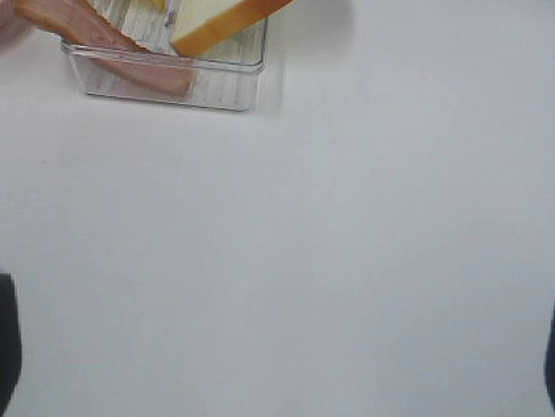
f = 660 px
<question>Please tell me the depth of point (70, 186) as seen from the camera.
a. 41 cm
b. 81 cm
c. 160 cm
d. 21 cm</question>
<answer>a</answer>
<question>Depth comparison between point (197, 32) and point (78, 333): which is farther?
a. point (78, 333)
b. point (197, 32)</question>
<answer>b</answer>
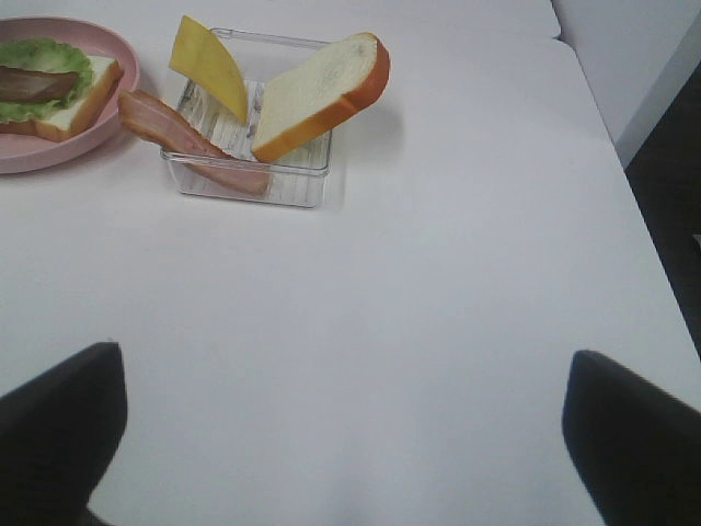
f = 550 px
<question>Please tell me the depth of point (375, 237) as seen from the camera.
a. 460 cm
b. 211 cm
c. 45 cm
d. 97 cm</question>
<answer>c</answer>
<question>Depth comparison between point (49, 71) and point (136, 397): which is farther?
a. point (49, 71)
b. point (136, 397)</question>
<answer>a</answer>
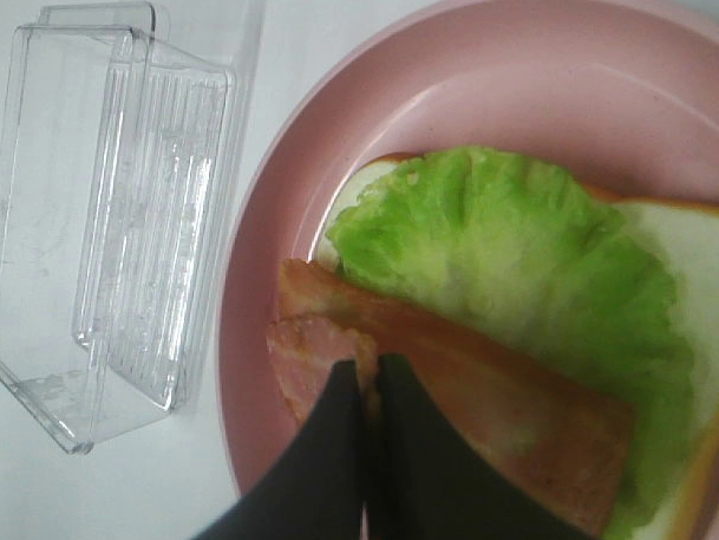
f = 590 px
<question>Please tell me the depth of point (270, 266) as seen from the camera.
a. 39 cm
b. 23 cm</question>
<answer>b</answer>
<question>Depth comparison between point (606, 351) and point (54, 384): which is farther?
a. point (606, 351)
b. point (54, 384)</question>
<answer>b</answer>
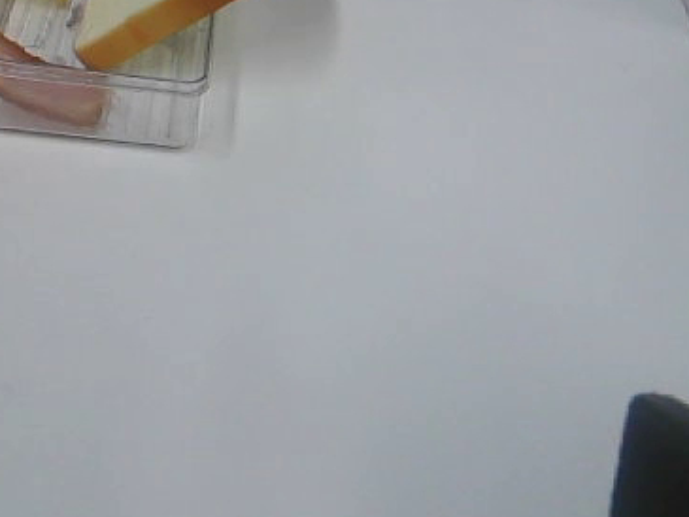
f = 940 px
<question>Please tell me the depth of point (267, 244) as seen from the camera.
a. 70 cm
b. 43 cm
c. 116 cm</question>
<answer>b</answer>
<question>Depth comparison between point (678, 368) and point (91, 446): which is farther?
a. point (678, 368)
b. point (91, 446)</question>
<answer>a</answer>
